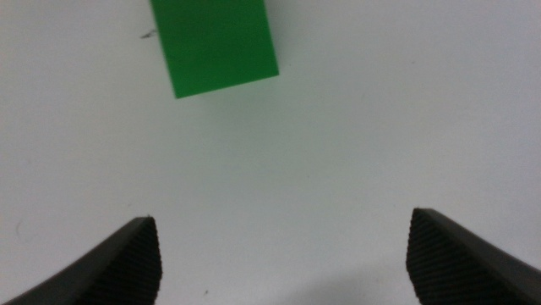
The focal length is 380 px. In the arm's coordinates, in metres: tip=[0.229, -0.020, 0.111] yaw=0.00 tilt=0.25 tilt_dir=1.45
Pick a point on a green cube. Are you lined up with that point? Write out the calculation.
Green cube: at (215, 32)
Going straight down, the gripper lands at: (274, 187)
Error right in the image ~ -0.028 m
Error up in the image ~ 0.080 m
Image right, in the arm's axes = (cos(yaw), sin(yaw)) = (cos(0.00), sin(0.00)) = (1.000, 0.000)
Image up, in the arm's axes = (-sin(yaw), cos(yaw)) = (0.000, 1.000)
Move = error right * image right + error up * image up = -0.028 * (1.000, 0.000) + 0.080 * (0.000, 1.000) = (-0.028, 0.080) m
Goal = tip + move = (0.229, -0.020) + (-0.028, 0.080) = (0.201, 0.060) m
Distance to move = sqrt((-0.028)**2 + 0.080**2) = 0.085 m
Lined up (within 0.02 m)? 0.085 >= 0.02, so no
